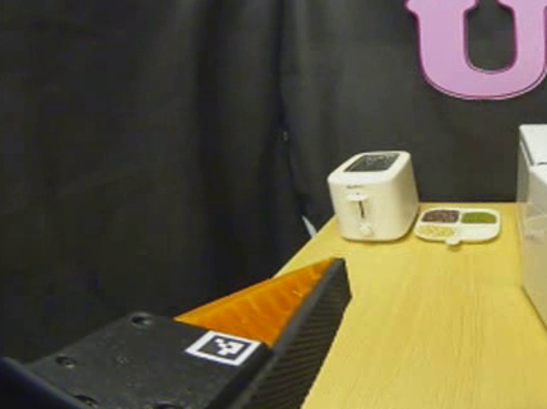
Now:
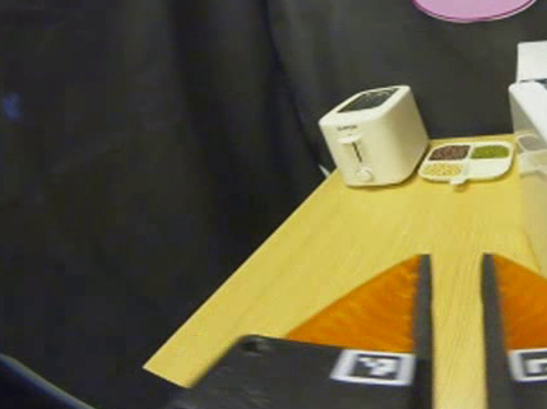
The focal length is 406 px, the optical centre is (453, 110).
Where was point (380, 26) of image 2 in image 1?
[387, 93]
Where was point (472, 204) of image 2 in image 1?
[467, 262]
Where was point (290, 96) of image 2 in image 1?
[287, 149]
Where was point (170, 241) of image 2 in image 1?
[159, 272]
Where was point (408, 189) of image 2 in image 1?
[404, 245]
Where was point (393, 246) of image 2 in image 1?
[397, 296]
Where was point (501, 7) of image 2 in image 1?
[505, 88]
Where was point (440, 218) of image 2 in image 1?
[438, 273]
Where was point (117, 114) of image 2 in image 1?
[129, 139]
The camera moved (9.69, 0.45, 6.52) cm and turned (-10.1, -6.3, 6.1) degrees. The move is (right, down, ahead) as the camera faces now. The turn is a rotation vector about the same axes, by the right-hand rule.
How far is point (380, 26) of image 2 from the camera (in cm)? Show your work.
In image 1: (387, 93)
Lens distortion: too large to triangulate
Depth by eye: about 79.8 cm
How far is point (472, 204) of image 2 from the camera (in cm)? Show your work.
In image 1: (467, 262)
Lens distortion: too large to triangulate
Depth by eye: about 61.6 cm
